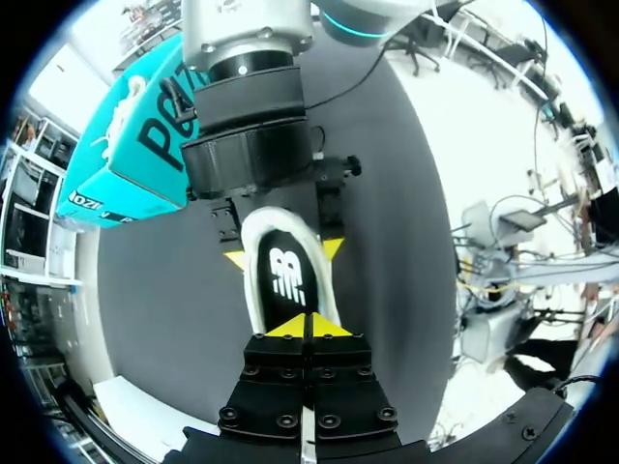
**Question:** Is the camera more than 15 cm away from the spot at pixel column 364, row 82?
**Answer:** yes

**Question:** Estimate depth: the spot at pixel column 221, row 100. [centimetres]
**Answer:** around 9.3 cm

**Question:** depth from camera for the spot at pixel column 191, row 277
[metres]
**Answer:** around 0.253 m

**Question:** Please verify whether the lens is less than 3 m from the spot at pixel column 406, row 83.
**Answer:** yes

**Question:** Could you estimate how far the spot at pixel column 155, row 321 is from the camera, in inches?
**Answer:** around 9.6 in

